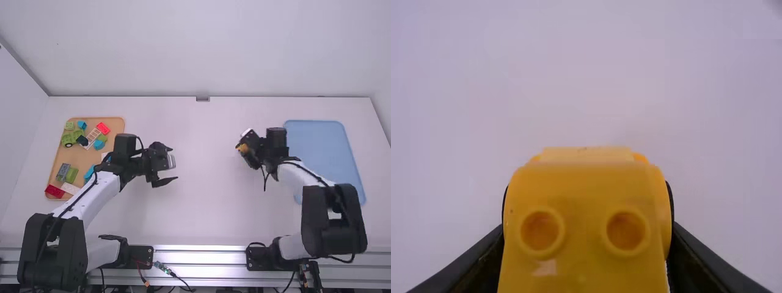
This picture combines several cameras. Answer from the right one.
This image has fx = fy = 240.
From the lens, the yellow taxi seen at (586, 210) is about 66mm away.
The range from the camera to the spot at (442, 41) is 182mm.
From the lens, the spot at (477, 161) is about 166mm away.
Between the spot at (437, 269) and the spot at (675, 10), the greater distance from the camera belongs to the spot at (675, 10).
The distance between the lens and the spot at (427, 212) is 152mm.
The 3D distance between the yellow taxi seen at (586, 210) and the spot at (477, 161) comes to 126mm.
